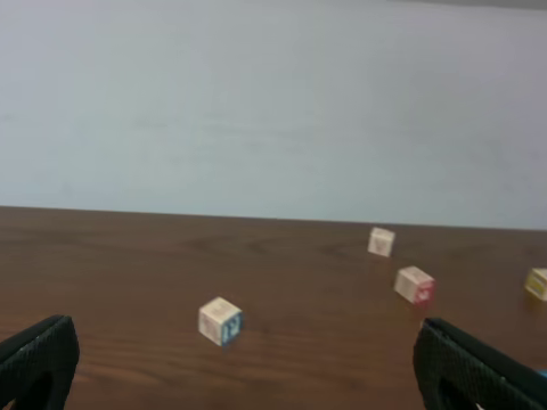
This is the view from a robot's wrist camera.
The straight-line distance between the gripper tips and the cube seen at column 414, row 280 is 40.3 cm.
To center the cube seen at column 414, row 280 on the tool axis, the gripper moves 20.3 cm right and 20.0 cm down.
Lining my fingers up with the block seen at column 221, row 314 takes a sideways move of 2.1 cm left.
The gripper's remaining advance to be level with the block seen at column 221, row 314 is 20.8 cm.
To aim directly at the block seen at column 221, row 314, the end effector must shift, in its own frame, down.
